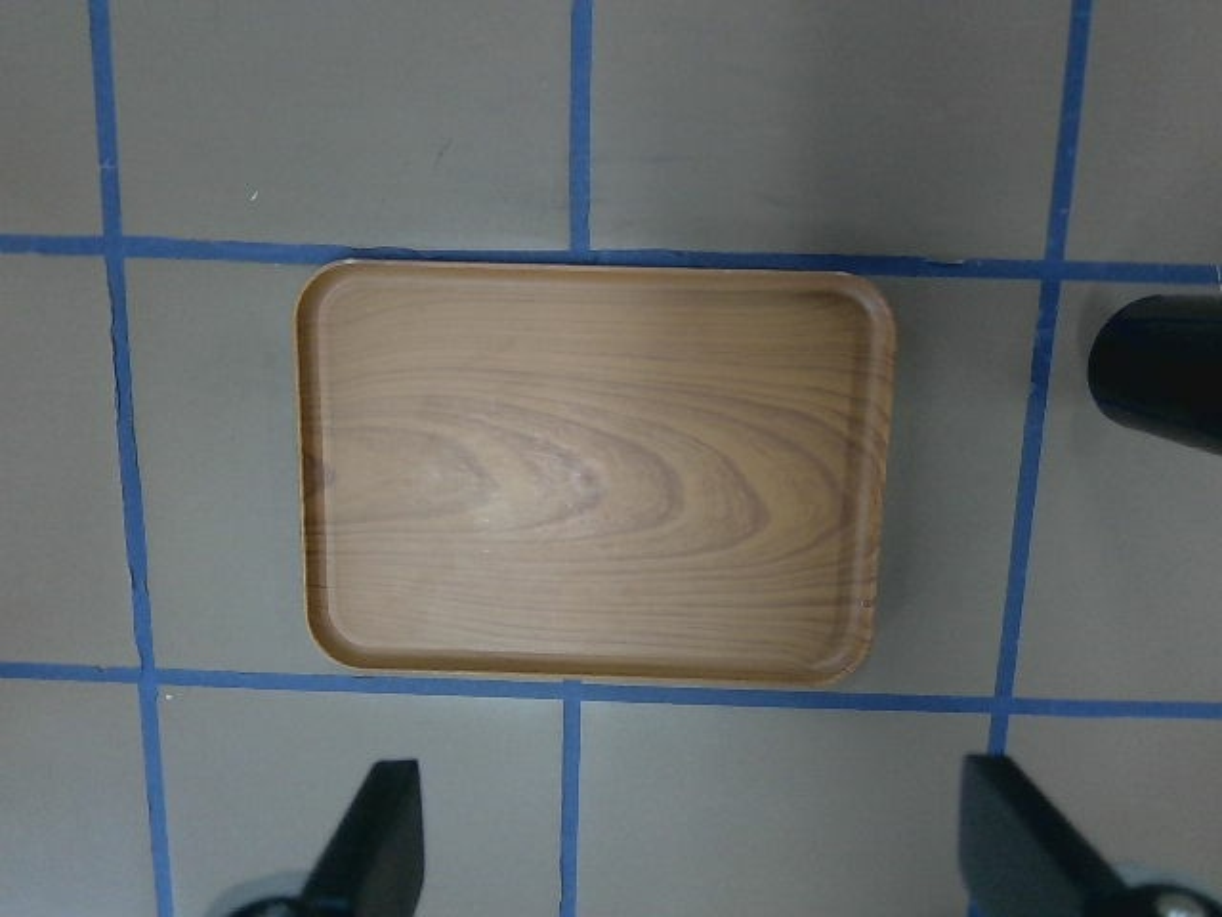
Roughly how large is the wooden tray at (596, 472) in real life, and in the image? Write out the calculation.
Physical span ≈ 31.1 cm
Opposite edges: (302, 460), (883, 481)
Span in pixels = √((883 - 302)² + (481 - 460)²) = 581 px
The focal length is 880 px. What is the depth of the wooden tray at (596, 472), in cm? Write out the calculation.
Depth = focal length · physical span / span in pixels = 880 · 31.1 / 581 = 47.1 cm
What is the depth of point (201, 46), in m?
0.441
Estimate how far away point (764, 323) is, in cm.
45.9
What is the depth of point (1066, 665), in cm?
49.4
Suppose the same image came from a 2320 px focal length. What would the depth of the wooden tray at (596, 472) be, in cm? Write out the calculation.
Depth = focal length · physical span / span in pixels = 2320 · 31.1 / 581 = 124.2 cm
